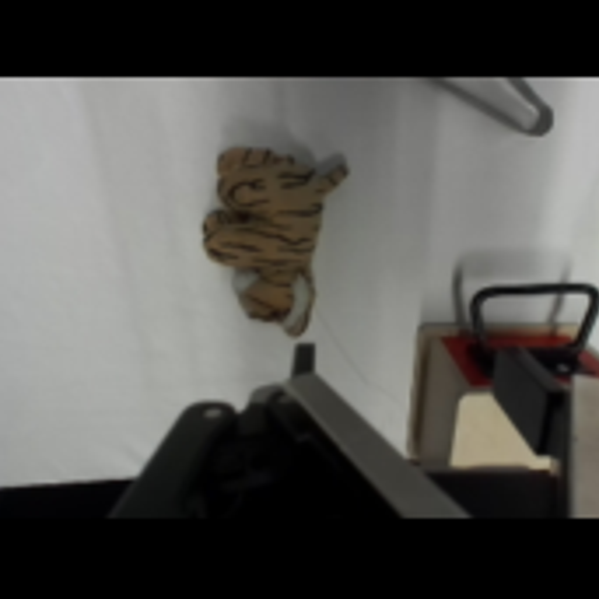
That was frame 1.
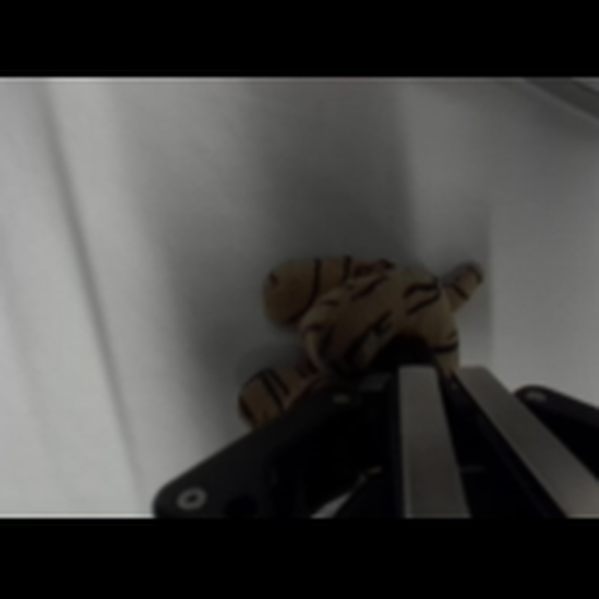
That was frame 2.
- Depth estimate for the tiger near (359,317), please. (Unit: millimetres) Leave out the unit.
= 144
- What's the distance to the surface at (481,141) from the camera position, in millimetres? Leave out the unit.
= 181
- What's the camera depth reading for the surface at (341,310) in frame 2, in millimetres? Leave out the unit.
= 145
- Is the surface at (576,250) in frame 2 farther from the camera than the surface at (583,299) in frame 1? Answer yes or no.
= no
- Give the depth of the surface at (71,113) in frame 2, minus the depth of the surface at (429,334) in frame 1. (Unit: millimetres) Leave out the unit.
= -195
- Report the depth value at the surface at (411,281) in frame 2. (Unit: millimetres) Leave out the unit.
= 153
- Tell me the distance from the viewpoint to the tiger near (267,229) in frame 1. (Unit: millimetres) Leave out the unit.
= 287
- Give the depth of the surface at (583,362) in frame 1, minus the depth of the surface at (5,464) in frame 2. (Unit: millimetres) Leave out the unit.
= 120
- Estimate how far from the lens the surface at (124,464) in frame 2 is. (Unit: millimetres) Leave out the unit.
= 208
